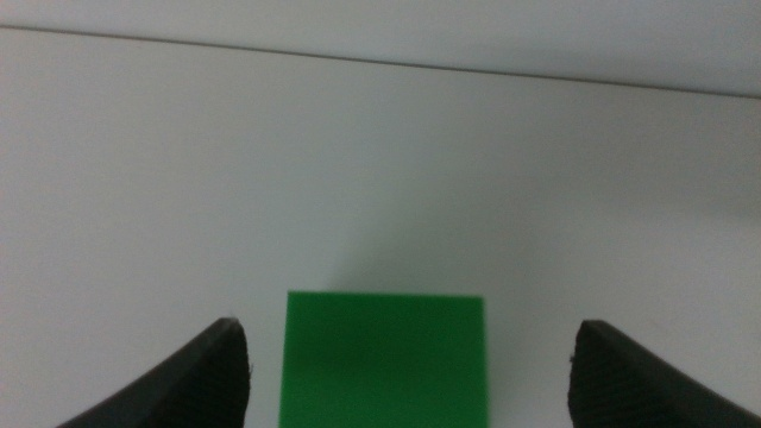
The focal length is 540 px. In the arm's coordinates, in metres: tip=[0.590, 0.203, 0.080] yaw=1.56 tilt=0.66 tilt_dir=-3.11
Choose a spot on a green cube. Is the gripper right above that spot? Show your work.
Green cube: pixel (385, 359)
Going straight down, the gripper lands at: (406, 362)
Error right in the image ≈ -0.006 m
Error up in the image ≈ 0.001 m
Image right, in the arm's axes = (cos(yaw), sin(yaw)) = (cos(1.56), sin(1.56)) = (0.011, 1.000)
Image up, in the arm's axes = (-sin(yaw), cos(yaw)) = (-1.000, 0.011)
Move = error right × image right + error up × image up = -0.006 × (0.011, 1.000) + 0.001 × (-1.000, 0.011) = (-0.001, -0.006) m
Goal = tip + move = (0.590, 0.203) + (-0.001, -0.006) = (0.589, 0.197) m
Length of the move = √((-0.001)² + (-0.006)²) = 0.006 m
Lined up (within 0.02 m)? 0.006 < 0.02, so yes
